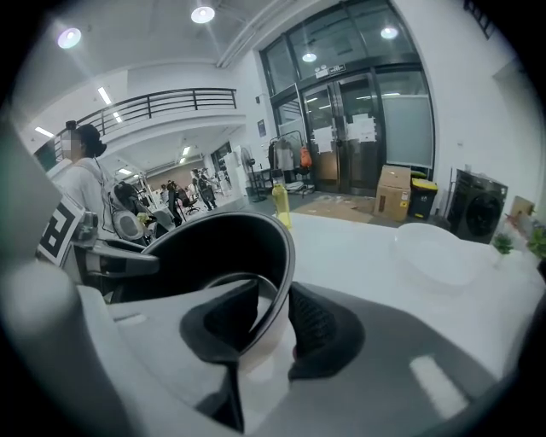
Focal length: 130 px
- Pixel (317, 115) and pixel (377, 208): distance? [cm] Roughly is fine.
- ~229 cm
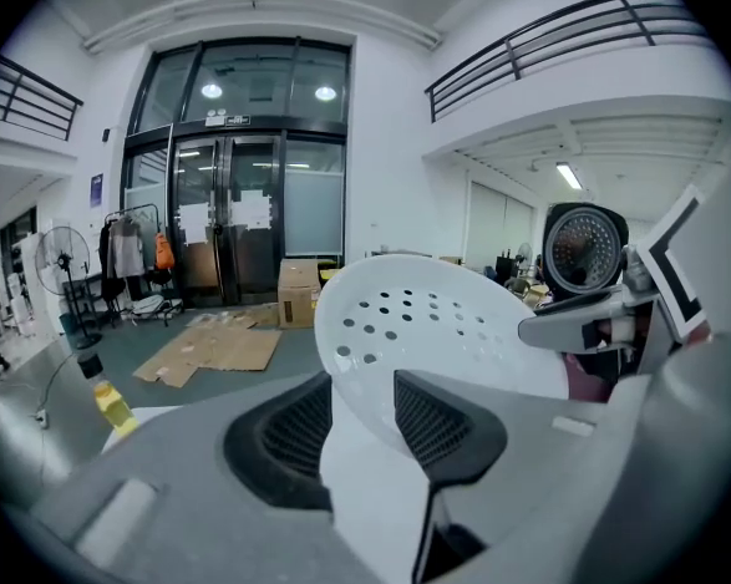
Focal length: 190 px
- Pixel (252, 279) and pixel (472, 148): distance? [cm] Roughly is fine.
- ~407 cm
